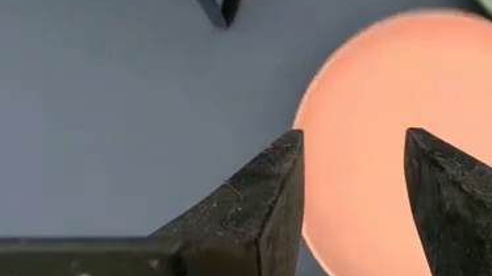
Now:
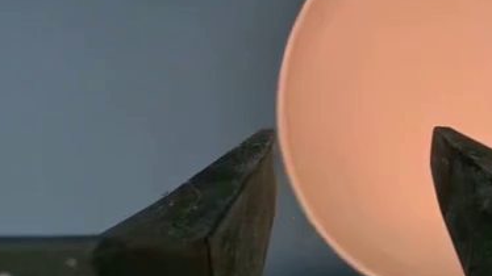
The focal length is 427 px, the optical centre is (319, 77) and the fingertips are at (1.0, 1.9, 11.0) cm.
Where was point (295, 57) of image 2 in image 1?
[306, 116]
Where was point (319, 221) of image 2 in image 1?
[321, 257]
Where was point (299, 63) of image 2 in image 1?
[309, 121]
